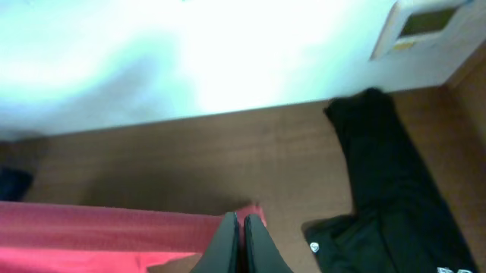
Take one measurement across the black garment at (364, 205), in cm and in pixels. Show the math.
Physical span ≈ 29.5 cm
Endpoints: (305, 235), (429, 174)
Span in the image = √((429 − 305)² + (235 − 174)²) = 138 px
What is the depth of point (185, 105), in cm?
62.7
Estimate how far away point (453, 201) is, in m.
0.494
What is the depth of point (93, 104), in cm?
59.8
